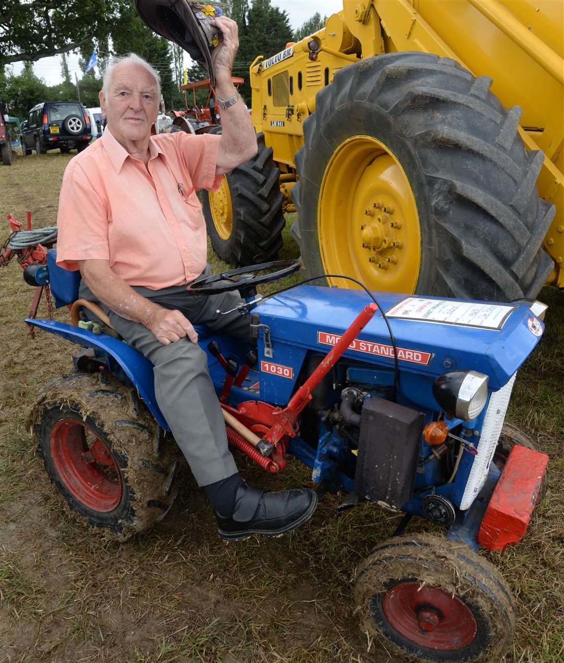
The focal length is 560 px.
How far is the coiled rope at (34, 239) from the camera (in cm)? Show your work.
Edge pixels: (5, 242), (57, 235)
True size ~ 25.5 cm
Apparent size = sqrt((57 - 5)**2 + (242 - 235)**2) = 52 px
Depth = focal length * true size / apparent size = 560 * 25.5 / 52 = 274.6 cm
